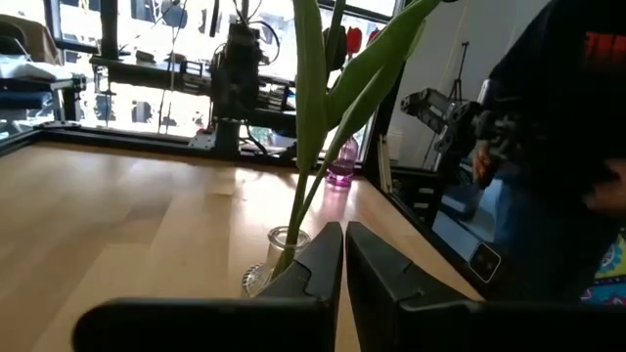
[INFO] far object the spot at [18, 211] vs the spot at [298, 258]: The spot at [18, 211]
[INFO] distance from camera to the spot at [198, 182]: 23.0 inches
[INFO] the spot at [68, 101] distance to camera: 71.8 inches
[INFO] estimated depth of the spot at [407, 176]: 33.3 inches
